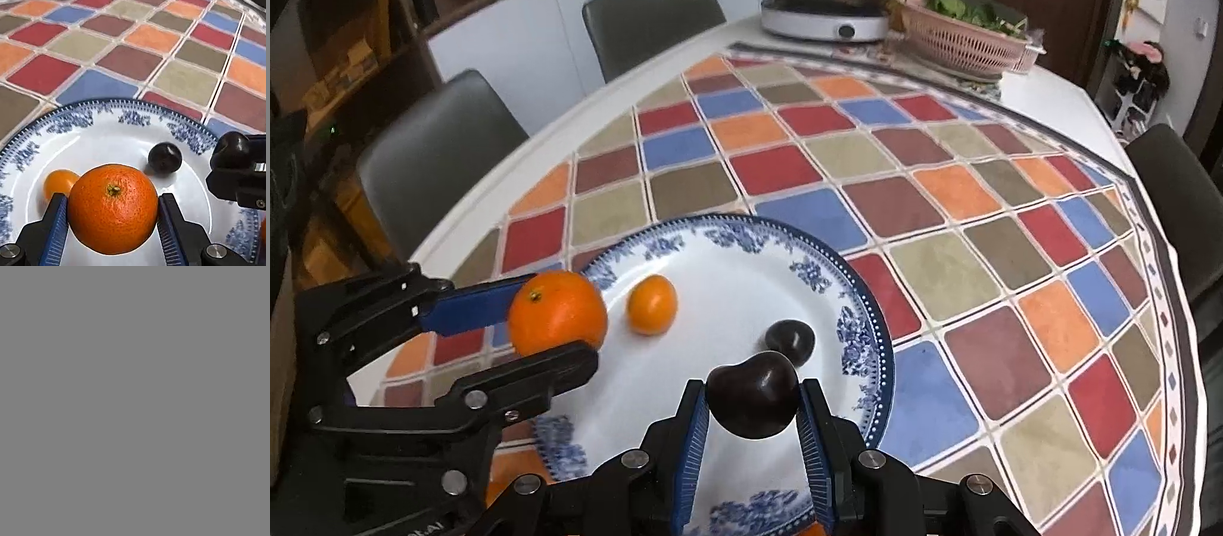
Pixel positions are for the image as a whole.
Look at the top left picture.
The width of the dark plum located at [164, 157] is 0.028 m.
